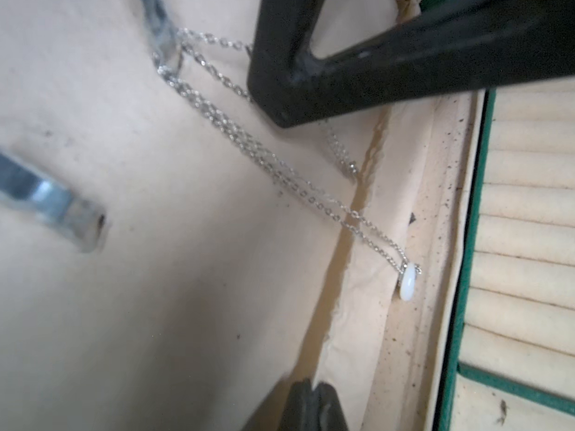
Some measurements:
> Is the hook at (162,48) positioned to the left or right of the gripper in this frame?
left
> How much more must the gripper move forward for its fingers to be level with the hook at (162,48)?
approximately 20 mm
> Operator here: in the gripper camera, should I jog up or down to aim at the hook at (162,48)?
up
